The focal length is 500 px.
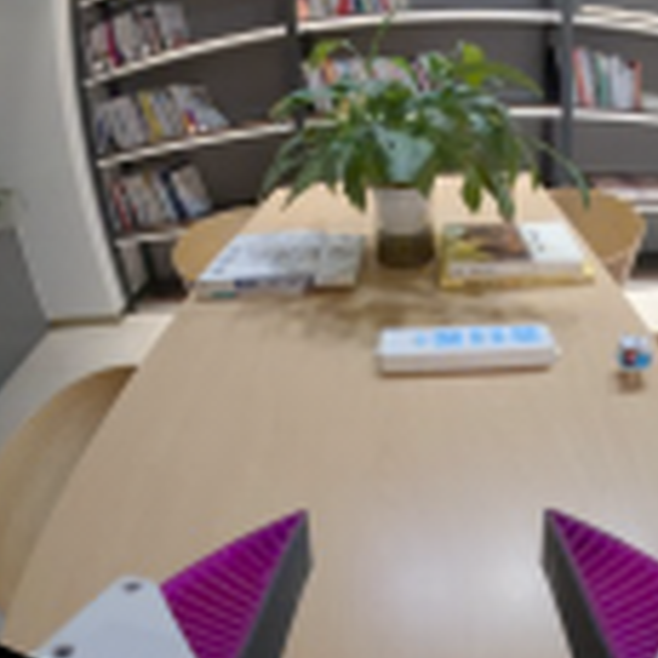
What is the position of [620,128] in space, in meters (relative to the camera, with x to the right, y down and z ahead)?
(1.339, -0.963, 1.934)

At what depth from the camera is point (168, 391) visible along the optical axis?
0.601 meters

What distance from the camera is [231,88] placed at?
2141 mm

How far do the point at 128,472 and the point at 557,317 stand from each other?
1.815 ft

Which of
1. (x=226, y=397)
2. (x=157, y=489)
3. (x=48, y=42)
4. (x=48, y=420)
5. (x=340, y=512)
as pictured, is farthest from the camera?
(x=48, y=42)

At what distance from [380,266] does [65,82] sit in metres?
2.043

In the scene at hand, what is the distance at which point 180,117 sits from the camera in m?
2.082

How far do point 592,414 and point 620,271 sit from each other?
1.711ft

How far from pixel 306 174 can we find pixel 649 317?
1.754 m

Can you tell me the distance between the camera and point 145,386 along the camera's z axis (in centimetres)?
61.7

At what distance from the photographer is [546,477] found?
0.399m

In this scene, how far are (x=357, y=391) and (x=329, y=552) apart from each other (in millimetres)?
205

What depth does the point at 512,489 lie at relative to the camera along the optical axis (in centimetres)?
39.7

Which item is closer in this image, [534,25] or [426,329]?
[426,329]

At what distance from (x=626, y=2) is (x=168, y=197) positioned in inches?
92.69

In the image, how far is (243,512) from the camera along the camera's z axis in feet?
1.400

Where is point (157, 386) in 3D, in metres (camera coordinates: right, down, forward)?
(-0.222, 0.072, 0.613)

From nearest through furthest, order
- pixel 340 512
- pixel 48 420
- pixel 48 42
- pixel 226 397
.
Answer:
pixel 340 512 < pixel 226 397 < pixel 48 420 < pixel 48 42

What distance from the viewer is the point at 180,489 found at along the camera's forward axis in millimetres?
459

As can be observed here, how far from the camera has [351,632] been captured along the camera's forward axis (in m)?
0.314

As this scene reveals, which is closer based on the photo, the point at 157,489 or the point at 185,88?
the point at 157,489

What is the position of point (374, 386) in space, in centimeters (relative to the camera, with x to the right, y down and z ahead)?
(4.9, 6.3, 54.9)

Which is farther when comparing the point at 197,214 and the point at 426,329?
the point at 197,214
